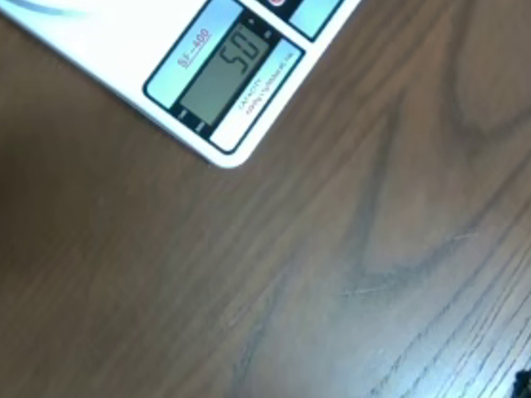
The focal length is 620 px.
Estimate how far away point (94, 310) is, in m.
0.312
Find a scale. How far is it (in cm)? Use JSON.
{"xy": [201, 23], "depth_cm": 31.0}
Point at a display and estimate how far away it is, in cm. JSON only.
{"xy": [243, 50], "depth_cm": 31.2}
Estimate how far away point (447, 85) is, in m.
0.333
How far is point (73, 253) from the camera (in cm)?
31.5
